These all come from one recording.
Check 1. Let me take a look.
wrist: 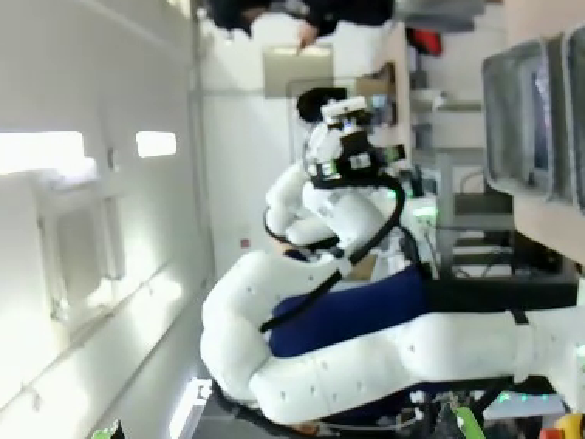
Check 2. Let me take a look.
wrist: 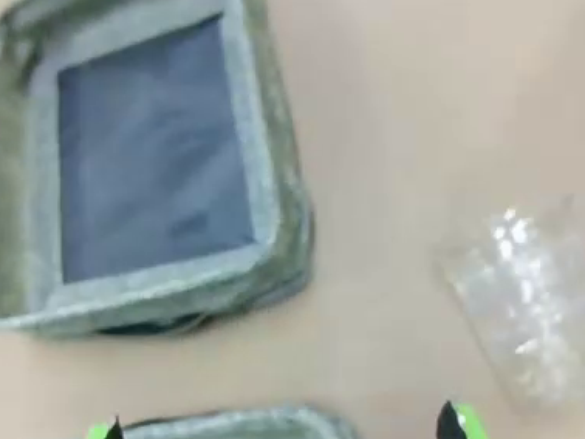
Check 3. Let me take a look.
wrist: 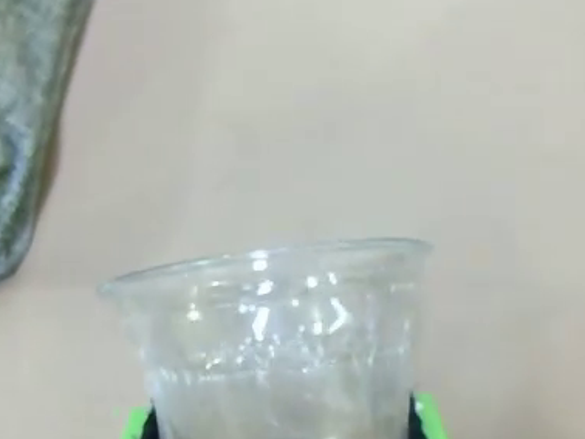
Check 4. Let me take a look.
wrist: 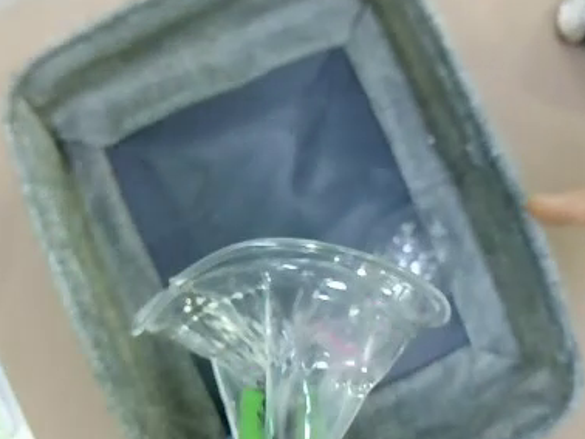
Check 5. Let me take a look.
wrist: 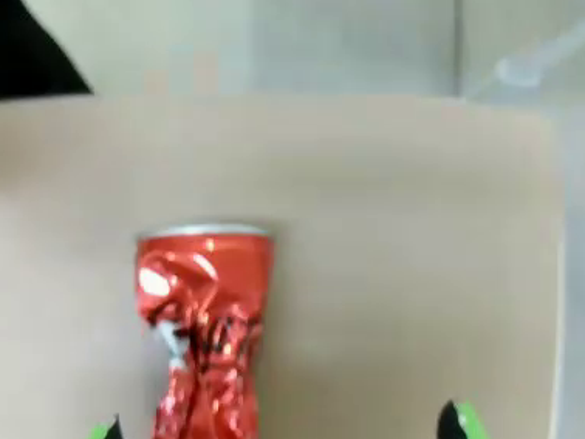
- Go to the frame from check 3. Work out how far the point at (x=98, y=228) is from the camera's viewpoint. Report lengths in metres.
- roughly 0.20 meters
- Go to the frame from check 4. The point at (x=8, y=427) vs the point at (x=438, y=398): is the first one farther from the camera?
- yes
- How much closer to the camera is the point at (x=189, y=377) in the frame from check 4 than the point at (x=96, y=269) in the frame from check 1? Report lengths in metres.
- 2.61 meters
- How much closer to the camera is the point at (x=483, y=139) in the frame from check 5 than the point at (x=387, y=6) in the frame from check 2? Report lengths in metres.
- 0.19 meters
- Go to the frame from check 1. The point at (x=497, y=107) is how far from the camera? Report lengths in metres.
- roughly 0.93 meters
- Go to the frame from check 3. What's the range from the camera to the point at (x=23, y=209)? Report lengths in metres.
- roughly 0.20 meters
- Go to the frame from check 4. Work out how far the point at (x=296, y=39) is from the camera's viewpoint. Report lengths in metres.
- roughly 0.35 meters
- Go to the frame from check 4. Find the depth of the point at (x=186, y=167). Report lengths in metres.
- roughly 0.34 meters
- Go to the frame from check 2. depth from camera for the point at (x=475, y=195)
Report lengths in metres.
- roughly 0.37 meters
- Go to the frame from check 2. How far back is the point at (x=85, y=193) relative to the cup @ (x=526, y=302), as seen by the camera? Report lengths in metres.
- roughly 0.09 meters
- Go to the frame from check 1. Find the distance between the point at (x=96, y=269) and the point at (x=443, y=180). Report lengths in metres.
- roughly 1.85 meters
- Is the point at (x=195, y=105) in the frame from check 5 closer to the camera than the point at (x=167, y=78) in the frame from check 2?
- yes
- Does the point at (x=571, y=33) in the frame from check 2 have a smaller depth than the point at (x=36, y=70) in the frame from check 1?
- yes
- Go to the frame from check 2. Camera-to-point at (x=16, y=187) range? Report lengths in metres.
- roughly 0.43 meters
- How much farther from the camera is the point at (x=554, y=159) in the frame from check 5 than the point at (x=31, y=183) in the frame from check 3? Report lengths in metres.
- 0.05 meters
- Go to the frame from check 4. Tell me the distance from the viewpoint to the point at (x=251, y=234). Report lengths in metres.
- roughly 0.34 meters
